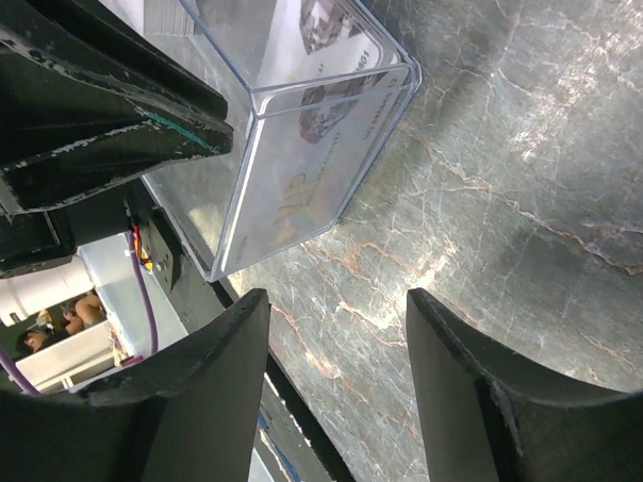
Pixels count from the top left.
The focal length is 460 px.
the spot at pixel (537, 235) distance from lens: 131 mm.
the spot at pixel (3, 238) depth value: 366 mm.
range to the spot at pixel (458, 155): 144 mm.
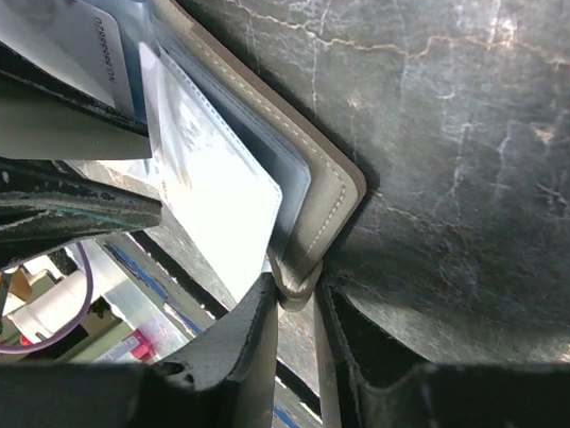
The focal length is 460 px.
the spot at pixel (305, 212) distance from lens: 121 mm.
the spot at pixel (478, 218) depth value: 86 mm.
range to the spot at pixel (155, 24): 125 mm.
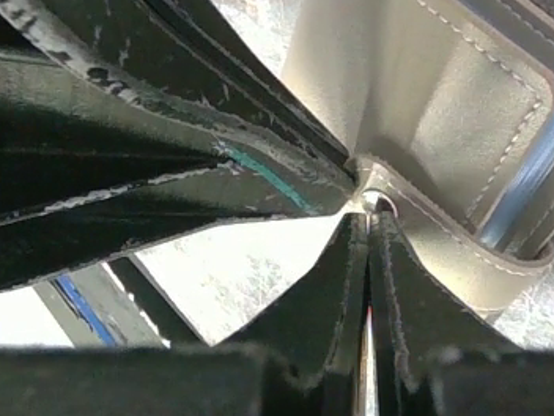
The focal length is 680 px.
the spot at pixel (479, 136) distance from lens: 126 mm.
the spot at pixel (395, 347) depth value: 77 mm.
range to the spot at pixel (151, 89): 95 mm.
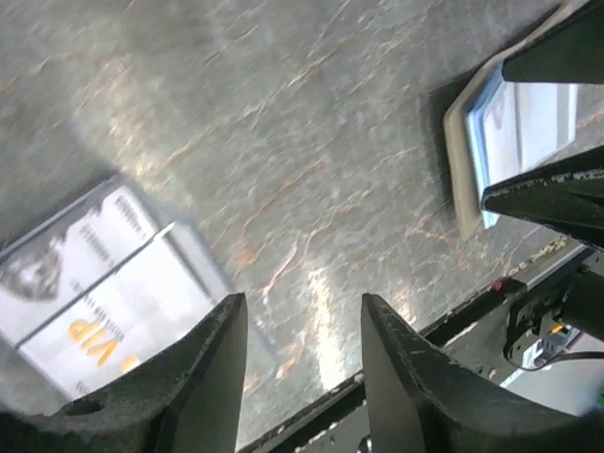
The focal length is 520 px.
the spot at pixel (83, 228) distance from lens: 214 mm.
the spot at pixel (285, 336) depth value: 320 mm.
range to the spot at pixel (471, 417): 62 mm.
